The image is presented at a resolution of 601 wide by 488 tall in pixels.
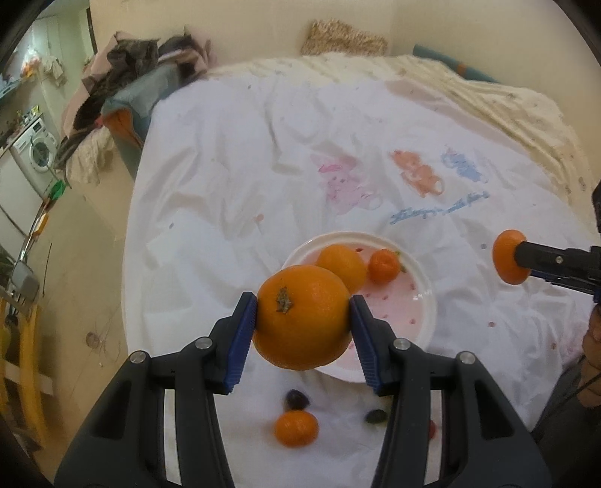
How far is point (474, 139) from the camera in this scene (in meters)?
0.520

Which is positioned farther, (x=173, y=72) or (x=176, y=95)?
(x=173, y=72)

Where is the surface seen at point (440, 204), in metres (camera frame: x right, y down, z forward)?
(0.260, -0.070, 0.376)

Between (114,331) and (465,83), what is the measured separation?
1888 mm

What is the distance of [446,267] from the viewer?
295 mm

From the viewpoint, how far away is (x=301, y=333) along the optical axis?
102 mm

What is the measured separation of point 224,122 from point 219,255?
362 millimetres

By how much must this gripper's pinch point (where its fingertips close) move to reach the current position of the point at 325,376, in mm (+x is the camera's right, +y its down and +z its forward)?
(26, 110, 86)

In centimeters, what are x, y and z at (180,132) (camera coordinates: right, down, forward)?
(-24.0, -21.5, 37.5)

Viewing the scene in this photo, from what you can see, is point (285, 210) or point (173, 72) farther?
point (173, 72)

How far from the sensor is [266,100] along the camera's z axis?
548mm

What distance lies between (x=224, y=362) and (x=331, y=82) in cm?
92.9

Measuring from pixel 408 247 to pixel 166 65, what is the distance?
33.46 inches

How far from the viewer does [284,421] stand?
16.4cm

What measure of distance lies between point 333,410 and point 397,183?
365 millimetres

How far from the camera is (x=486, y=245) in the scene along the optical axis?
30.7 centimetres

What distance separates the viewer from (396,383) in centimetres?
6.1

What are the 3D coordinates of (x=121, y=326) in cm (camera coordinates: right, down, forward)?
(-73.6, 34.7, 68.0)

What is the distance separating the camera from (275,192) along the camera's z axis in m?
0.363

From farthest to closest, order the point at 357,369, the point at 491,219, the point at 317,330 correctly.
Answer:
the point at 491,219
the point at 357,369
the point at 317,330

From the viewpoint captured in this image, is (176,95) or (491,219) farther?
(176,95)

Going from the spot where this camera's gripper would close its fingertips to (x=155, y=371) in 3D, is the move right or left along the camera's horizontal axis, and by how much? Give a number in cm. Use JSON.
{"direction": "left", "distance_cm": 5.2}

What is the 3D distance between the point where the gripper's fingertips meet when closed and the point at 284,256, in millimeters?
171

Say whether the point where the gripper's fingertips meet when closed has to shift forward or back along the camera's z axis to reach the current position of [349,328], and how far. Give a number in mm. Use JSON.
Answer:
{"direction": "back", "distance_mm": 20}

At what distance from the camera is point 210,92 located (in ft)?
1.762

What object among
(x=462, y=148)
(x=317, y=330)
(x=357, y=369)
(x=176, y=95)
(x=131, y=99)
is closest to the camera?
(x=317, y=330)

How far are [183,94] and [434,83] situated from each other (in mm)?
992
